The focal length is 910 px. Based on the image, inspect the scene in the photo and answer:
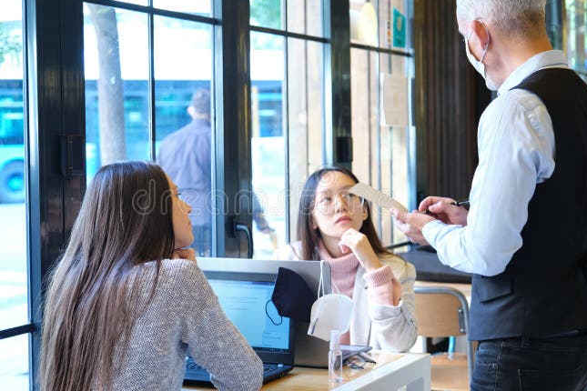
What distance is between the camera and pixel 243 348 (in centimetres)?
199

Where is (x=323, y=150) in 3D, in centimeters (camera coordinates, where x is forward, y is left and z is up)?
(405, -13, 20)

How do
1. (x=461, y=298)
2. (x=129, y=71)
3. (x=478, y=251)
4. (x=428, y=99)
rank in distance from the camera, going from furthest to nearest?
(x=428, y=99) → (x=461, y=298) → (x=129, y=71) → (x=478, y=251)

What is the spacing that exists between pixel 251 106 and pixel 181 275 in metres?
1.64

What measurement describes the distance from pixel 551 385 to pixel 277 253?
1.50m

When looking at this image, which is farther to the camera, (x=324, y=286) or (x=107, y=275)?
(x=324, y=286)

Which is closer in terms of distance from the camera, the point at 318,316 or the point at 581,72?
the point at 318,316

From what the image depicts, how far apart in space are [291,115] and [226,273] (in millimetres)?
1518

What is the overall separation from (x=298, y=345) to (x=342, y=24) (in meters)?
2.11

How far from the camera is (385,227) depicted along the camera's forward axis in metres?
4.62

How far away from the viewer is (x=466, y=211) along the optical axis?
7.16 feet

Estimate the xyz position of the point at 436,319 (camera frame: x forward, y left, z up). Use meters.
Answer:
(3.54, -0.55, -0.48)

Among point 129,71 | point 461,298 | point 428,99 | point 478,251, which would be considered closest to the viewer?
point 478,251

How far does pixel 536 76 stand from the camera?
1.81m

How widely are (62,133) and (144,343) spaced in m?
0.89

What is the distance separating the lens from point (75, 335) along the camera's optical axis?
6.29 feet

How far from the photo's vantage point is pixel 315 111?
13.1ft

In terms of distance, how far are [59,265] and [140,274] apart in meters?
0.25

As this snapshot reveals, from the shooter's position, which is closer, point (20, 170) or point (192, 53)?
point (20, 170)

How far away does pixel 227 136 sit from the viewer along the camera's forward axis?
10.9 feet

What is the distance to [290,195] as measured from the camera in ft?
12.4

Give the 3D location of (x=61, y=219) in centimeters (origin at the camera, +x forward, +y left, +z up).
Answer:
(253, 65, -7)

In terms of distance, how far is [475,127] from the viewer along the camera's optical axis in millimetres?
5415
